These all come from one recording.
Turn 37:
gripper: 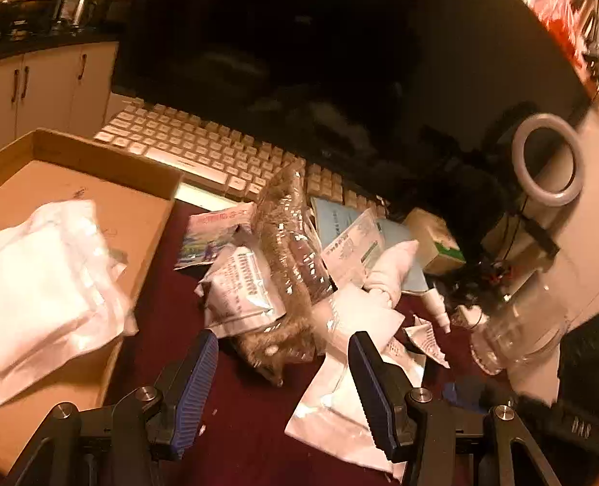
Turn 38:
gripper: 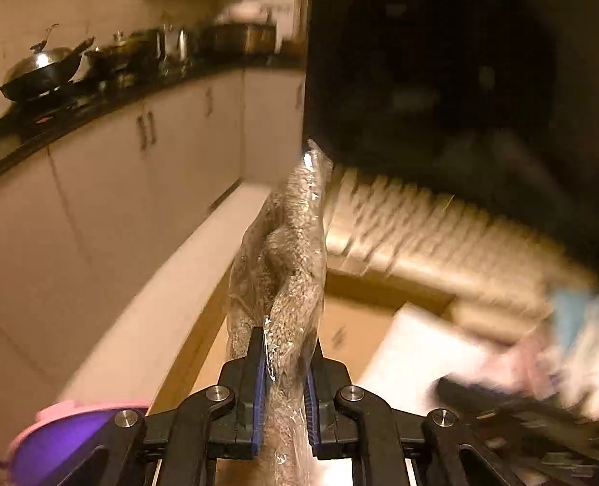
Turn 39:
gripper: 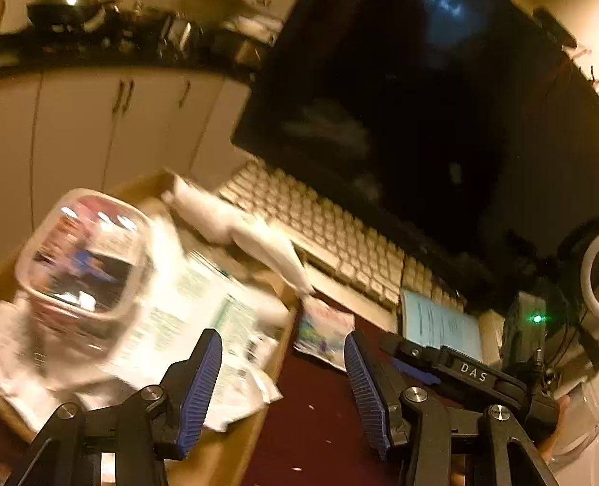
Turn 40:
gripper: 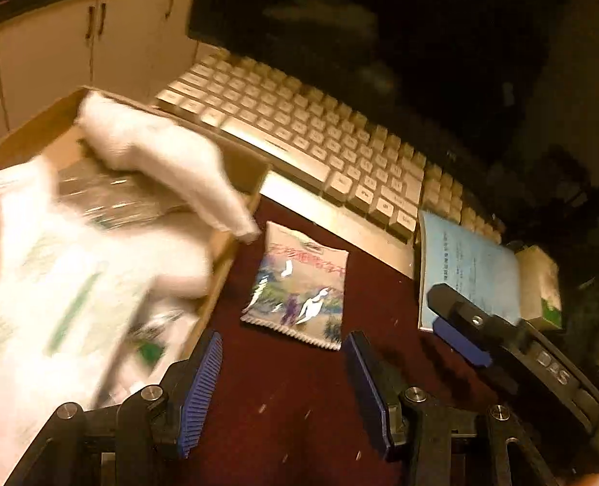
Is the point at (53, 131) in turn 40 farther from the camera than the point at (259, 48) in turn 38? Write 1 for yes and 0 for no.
0
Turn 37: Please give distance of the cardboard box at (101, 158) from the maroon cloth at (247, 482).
12.8 inches
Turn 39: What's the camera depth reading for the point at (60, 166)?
29.9 inches
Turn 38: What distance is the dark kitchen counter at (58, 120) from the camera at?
22.2 inches
